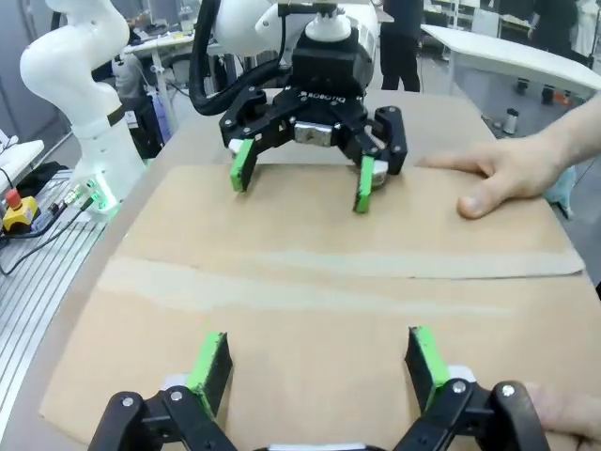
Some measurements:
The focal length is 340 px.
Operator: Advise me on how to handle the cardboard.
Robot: Hold it by opposite edges with a light, even grip so it doesn't bend or crease.
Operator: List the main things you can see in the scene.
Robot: Robot arms, grippers, cardboard, human hands, tables
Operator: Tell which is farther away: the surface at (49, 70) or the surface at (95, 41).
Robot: the surface at (95, 41)
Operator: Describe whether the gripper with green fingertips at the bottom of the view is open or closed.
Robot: It is open, with its two fingers spread wide apart.
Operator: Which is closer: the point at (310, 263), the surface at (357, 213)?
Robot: the point at (310, 263)
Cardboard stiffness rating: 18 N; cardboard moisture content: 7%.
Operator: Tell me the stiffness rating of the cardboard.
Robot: 18 N
